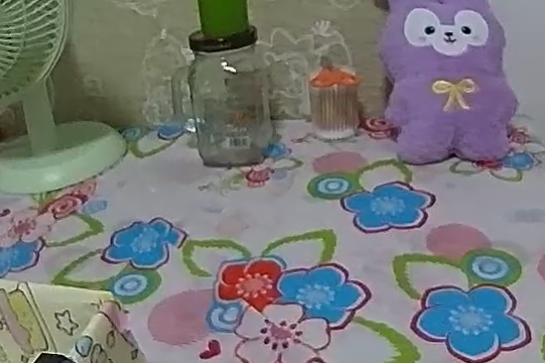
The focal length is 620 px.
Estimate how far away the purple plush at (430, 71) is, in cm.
66.9
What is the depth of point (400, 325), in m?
0.413
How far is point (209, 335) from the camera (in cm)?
41.2
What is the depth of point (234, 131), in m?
0.642
